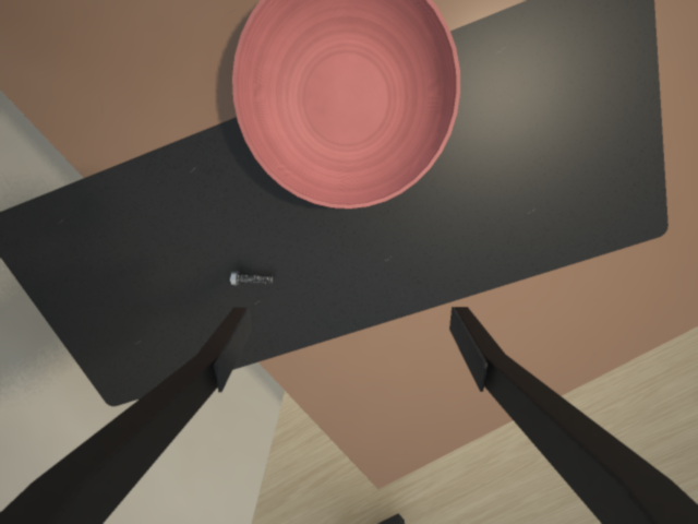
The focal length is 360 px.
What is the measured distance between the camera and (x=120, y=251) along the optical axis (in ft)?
1.245

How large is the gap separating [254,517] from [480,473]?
107.4 centimetres

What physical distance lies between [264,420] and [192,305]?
0.491 m

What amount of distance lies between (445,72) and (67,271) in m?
0.423

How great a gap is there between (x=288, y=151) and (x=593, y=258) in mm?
330

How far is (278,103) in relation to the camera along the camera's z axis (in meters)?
0.320

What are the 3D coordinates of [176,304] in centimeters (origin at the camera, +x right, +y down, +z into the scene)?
(-19.1, 4.6, 40.0)

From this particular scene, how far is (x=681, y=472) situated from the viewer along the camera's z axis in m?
1.613

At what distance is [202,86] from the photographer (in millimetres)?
327

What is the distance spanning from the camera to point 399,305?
400 millimetres

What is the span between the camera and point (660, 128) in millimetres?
337

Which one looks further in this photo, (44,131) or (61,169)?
(61,169)

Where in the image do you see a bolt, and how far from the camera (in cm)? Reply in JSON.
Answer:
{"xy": [248, 278], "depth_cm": 37.9}

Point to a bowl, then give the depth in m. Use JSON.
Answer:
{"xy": [346, 95], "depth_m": 0.325}

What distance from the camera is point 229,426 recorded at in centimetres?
69.5

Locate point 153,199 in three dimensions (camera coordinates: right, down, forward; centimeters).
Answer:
(-19.5, -6.2, 36.1)

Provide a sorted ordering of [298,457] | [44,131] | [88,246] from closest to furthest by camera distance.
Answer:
[44,131], [88,246], [298,457]

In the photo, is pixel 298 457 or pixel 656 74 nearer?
pixel 656 74

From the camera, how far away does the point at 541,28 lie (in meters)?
0.310
